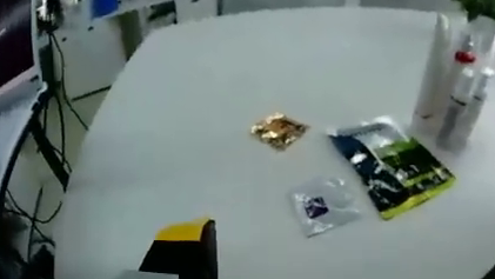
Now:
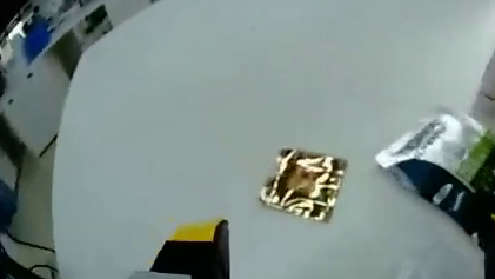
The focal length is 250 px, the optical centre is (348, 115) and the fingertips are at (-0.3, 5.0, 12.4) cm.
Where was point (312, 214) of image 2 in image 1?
[274, 145]
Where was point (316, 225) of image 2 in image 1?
[274, 150]
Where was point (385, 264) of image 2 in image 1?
[302, 179]
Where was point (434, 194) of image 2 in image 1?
[352, 157]
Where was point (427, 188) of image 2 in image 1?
[350, 153]
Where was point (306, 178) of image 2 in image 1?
[281, 128]
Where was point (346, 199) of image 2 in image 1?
[299, 144]
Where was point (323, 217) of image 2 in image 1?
[281, 148]
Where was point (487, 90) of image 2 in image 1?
[418, 109]
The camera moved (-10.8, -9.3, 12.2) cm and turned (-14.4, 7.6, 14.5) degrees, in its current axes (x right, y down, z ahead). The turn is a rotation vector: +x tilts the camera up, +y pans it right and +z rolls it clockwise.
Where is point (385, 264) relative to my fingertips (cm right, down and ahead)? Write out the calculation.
Same point in image 1: (302, 179)
Lens distortion: too large to triangulate
Depth by eye ~ 16.3 cm
Right of the camera ~ 2.7 cm
Down from the camera ~ 11.2 cm
From the fingertips = (right, down, depth) - fingertips = (2.7, 11.2, 16.3) - (-0.3, 5.0, 12.4) = (3.0, 6.2, 3.9) cm
If I closed now, would that point be between the fingertips? no
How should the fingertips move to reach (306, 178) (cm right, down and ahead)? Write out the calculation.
Same point in image 1: (281, 128)
Lens distortion: small
Corrected for the turn = (281, 128) rotated by (14.4, -7.6, -14.5) degrees = (241, 86)
Shift in y = 86 - 178 = -92 px
Pixels from centre = 86 - 115 = -29 px
Depth = (focal length * move down - pixels from centre * move ahead) / shift = (250 * (-9.3) - (-29) * 12.2) / (-92) = (-2325 - (-353.8)) / (-92) = -1971.2 / (-92) = 21.4 cm
Right of the camera ~ -3.8 cm
Down from the camera ~ 5.6 cm
From the fingertips = (right, down, depth) - fingertips = (-3.8, 5.6, 21.4) - (-0.3, 5.0, 12.4) = (-3.5, 0.6, 9.0) cm
If I closed now, would that point be between the fingertips? no
